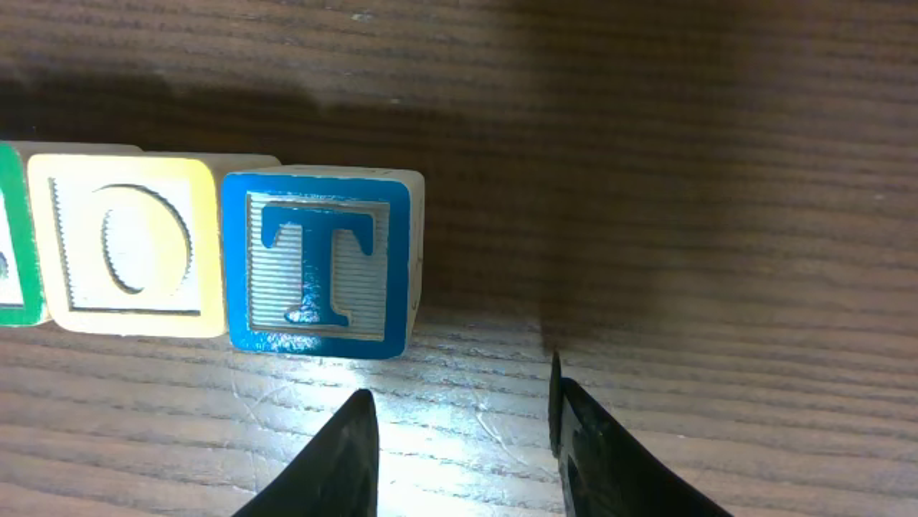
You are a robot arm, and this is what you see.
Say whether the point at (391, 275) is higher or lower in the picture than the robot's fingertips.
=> higher
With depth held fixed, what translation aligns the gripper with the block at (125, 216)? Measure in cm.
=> left 5.2 cm / up 4.6 cm
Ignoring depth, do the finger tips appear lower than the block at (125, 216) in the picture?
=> yes
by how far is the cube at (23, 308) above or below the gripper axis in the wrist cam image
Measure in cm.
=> up 3.1 cm
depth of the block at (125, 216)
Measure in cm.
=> 7.4 cm
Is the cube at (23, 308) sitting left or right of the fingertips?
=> left
